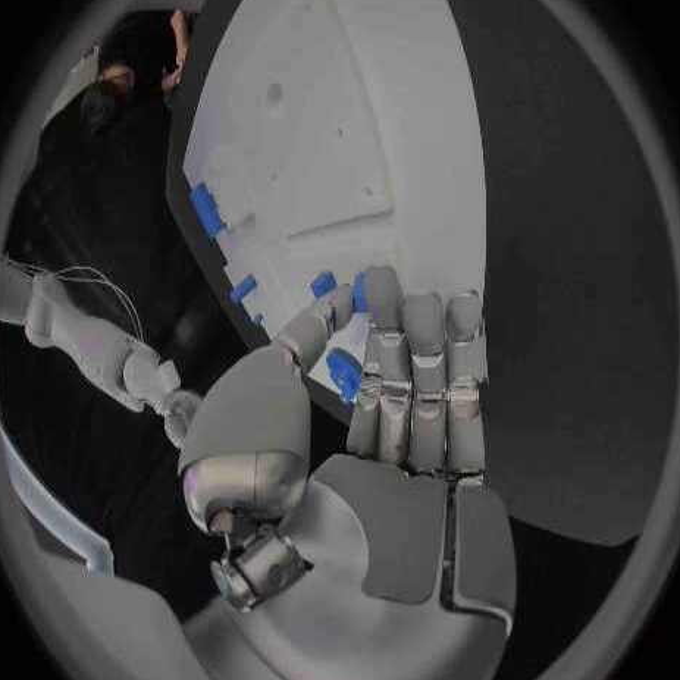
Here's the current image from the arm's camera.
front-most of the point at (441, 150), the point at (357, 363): the point at (441, 150)
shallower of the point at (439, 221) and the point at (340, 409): the point at (439, 221)
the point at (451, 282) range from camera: 107 mm
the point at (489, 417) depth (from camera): 154 mm
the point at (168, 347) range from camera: 824 mm
